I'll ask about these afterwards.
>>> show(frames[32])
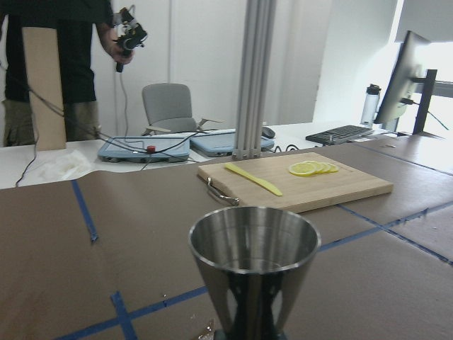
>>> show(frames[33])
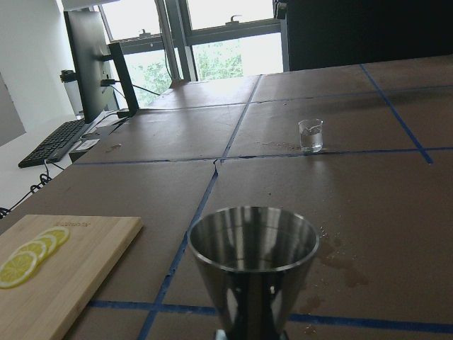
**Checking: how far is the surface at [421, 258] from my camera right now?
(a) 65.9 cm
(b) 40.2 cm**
b

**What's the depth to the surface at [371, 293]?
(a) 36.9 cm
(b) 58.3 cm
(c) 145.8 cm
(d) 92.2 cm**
a

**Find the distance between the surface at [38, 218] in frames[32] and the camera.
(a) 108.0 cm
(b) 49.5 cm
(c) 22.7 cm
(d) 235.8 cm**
b

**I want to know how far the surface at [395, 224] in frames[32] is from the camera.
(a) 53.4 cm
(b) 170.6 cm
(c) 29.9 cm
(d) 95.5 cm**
a

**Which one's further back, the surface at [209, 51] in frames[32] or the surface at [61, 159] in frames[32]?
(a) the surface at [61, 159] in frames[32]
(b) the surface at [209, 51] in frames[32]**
b

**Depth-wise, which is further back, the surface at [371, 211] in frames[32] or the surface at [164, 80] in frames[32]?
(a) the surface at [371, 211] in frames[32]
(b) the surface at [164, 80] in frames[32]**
b

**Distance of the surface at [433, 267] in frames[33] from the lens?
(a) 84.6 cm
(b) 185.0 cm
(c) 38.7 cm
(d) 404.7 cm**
c

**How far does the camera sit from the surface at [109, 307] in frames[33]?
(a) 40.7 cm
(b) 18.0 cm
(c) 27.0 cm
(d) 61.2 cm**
a

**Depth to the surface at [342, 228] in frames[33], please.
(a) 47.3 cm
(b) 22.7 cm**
a

